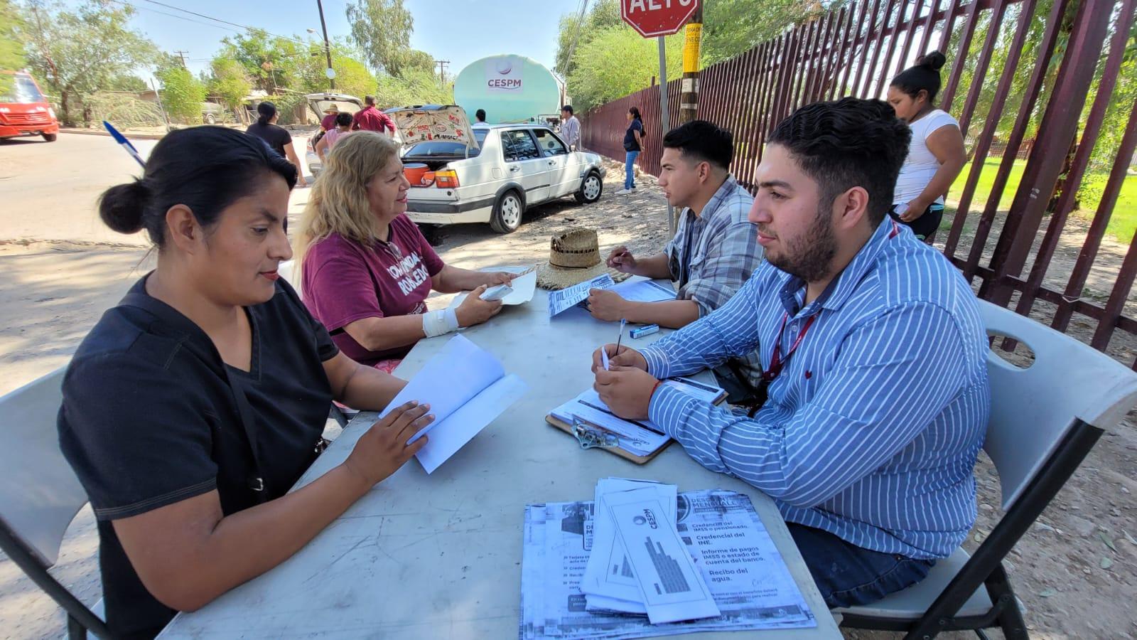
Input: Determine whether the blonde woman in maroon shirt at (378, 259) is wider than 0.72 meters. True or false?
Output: False
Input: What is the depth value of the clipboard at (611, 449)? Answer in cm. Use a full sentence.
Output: Seen from the camera, the clipboard at (611, 449) lies at a depth of 102.3 centimeters.
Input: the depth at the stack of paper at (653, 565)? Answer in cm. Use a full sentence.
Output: The distance from the camera to the stack of paper at (653, 565) is 79.9 centimeters.
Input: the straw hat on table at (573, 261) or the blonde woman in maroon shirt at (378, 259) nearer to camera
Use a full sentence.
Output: Between the straw hat on table at (573, 261) and the blonde woman in maroon shirt at (378, 259), the lens is nearest to the blonde woman in maroon shirt.
